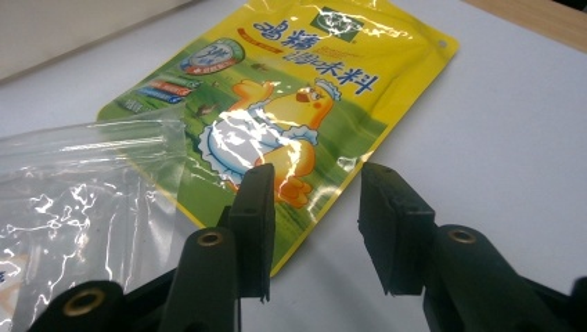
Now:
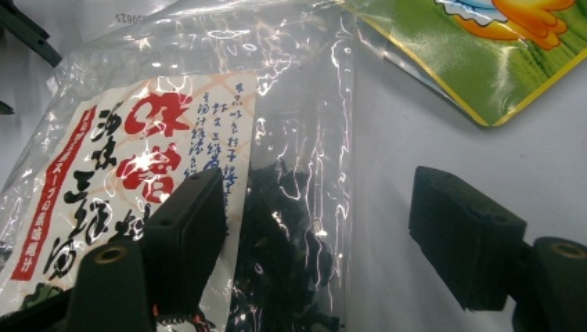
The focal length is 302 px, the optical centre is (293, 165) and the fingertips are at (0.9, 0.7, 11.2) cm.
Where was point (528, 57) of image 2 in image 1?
[285, 215]
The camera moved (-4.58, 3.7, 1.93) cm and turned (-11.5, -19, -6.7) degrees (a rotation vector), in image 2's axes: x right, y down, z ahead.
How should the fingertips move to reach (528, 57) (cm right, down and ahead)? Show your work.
In image 1: (285, 215)
Lens distortion: small
Corrected for the turn = (285, 215) rotated by (11.5, 19, 6.7) degrees = (385, 159)
Parallax in x = 385 - 528 = -143 px
Pixels from centre = 385 - 293 = 92 px
Depth = (focal length × move right - pixels from centre × move ahead) / parallax = (302 × (-4.58) - 92 × 1.93) / (-143) = (-1383.16 - 177.56) / (-143) = -1560.72 / (-143) = 10.9 cm
Right of the camera ≈ 8.6 cm
Down from the camera ≈ -4.0 cm
Offset = (right, down, depth) - fingertips = (8.6, -4.0, 10.9) - (0.9, 0.7, 11.2) = (7.7, -4.7, -0.3) cm
Between the fingers? no
